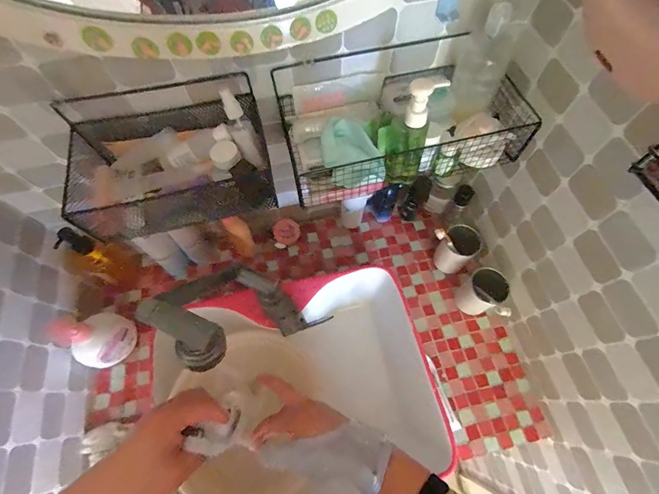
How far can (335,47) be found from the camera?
1.435ft

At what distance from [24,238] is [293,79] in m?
0.534

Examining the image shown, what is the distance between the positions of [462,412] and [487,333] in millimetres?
170

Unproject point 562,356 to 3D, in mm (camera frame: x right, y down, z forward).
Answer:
(399, 188, 549)

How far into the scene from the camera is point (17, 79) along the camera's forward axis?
38.5 centimetres

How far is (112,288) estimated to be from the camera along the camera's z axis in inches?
26.95

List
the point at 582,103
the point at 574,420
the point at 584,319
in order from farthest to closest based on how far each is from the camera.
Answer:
the point at 574,420, the point at 584,319, the point at 582,103

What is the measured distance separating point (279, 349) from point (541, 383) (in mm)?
520

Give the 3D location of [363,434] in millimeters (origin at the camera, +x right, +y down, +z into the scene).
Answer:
(40, 221, 377)

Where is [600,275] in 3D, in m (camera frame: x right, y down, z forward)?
(0.379, 0.041, 0.449)

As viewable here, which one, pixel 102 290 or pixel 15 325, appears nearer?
pixel 15 325

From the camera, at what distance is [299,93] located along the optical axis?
48.5 centimetres

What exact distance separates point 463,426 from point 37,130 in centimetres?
85.9

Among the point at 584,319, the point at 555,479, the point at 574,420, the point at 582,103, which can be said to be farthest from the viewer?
the point at 555,479

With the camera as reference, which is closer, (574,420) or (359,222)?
(574,420)

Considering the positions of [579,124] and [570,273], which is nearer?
[579,124]

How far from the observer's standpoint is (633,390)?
431mm

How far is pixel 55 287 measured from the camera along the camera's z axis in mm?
605

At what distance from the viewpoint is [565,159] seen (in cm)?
46.1

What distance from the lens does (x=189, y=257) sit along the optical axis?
0.706 m

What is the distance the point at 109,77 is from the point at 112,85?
13 millimetres

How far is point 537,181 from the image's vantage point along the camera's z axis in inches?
20.45

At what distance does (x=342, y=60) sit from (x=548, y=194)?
1.236 ft
